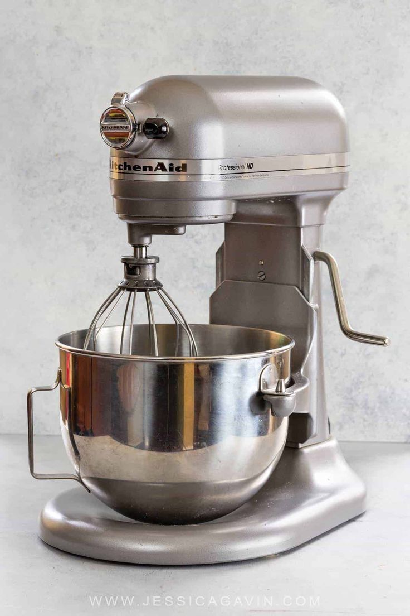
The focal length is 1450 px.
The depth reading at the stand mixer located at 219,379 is 1.25 m.
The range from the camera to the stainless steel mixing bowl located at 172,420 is 1.24 m.
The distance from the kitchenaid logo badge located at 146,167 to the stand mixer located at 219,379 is 0.19 m.
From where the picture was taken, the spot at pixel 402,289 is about 1.81 m away.
